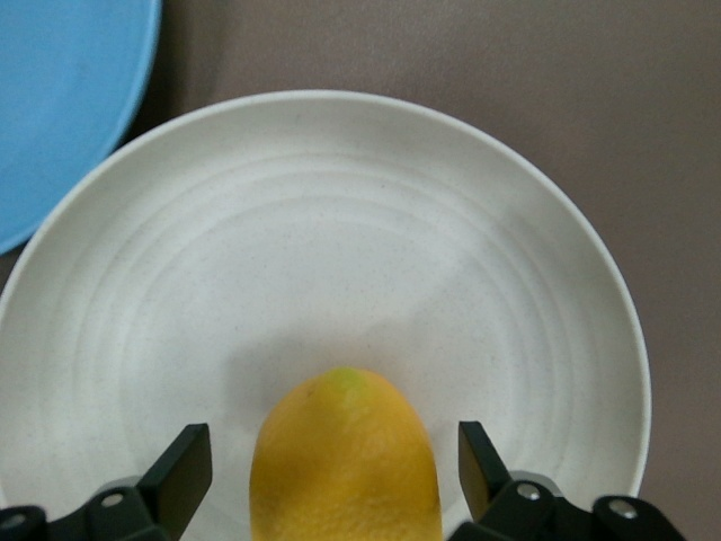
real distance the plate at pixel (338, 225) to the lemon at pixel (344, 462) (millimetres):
77
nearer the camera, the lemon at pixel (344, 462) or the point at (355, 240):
lemon at pixel (344, 462)
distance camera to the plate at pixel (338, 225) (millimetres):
155
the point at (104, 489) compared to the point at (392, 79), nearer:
point at (104, 489)
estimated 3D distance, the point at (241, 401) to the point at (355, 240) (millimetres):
73
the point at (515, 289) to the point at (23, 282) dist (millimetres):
155
